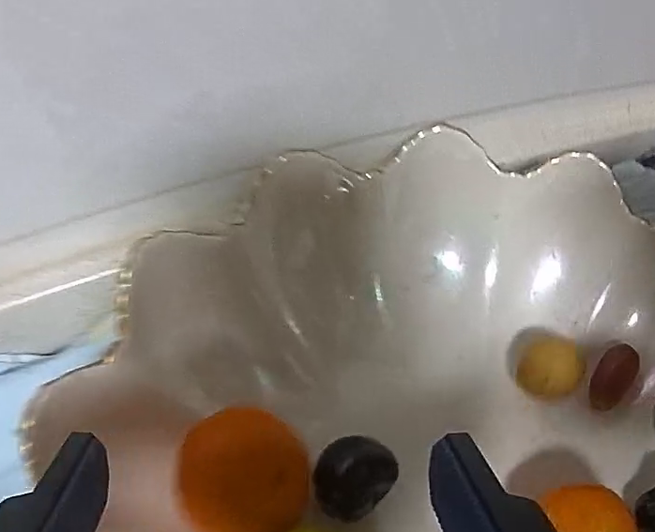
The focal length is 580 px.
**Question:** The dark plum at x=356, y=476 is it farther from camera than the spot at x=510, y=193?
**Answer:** No

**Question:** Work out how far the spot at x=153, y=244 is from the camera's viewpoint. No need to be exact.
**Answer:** 18 cm

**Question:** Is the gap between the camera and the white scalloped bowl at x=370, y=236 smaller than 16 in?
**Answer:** Yes

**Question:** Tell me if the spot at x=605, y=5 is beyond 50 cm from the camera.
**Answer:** No

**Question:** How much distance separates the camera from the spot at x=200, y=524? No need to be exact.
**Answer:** 16 cm

